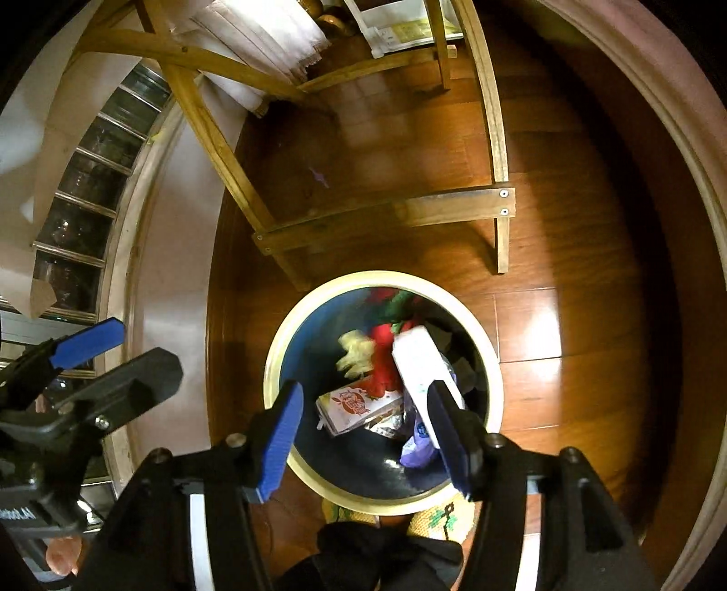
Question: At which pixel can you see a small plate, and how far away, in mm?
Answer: This image doesn't seem to have a small plate in it.

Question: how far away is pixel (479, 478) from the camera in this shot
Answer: About 62 mm.

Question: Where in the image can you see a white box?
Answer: (422, 364)

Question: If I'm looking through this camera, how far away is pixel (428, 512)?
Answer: About 377 mm.

